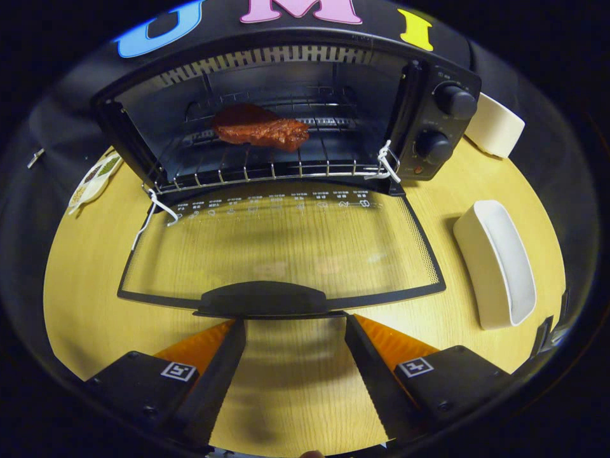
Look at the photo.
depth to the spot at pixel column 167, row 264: 7.0 inches
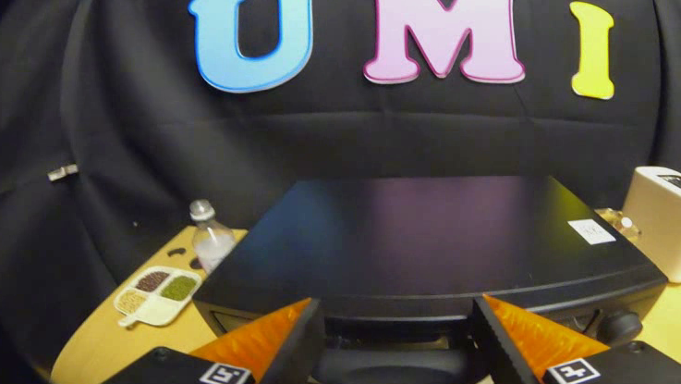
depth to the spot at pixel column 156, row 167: 27.4 inches
